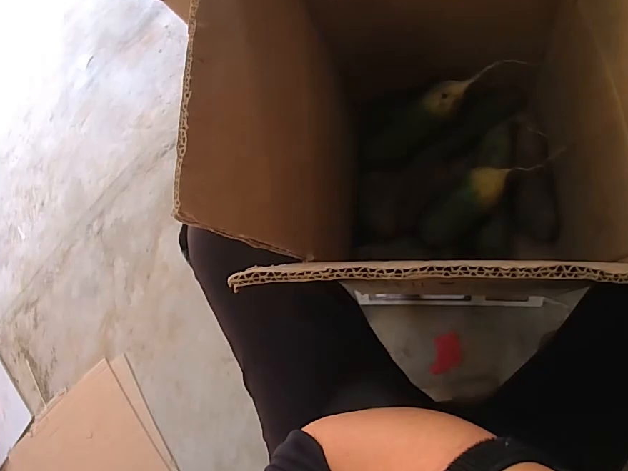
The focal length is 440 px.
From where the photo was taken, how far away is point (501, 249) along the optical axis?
58.0 cm

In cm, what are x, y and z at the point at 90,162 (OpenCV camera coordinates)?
(-57.8, -21.3, 105.2)

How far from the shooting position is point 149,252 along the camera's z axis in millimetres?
935

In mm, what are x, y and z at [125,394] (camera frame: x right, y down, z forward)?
(-435, 363, 903)

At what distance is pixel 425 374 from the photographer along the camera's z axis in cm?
75.1

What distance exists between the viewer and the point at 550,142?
1.950 ft

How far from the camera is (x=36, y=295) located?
104.9cm

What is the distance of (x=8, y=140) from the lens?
1.232 m

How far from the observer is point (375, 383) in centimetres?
43.7

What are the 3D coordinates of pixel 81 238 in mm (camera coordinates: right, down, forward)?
(-590, -7, 1019)

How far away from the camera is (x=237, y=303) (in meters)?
0.402

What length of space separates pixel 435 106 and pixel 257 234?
393 mm

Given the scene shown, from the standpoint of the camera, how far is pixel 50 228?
3.486 feet
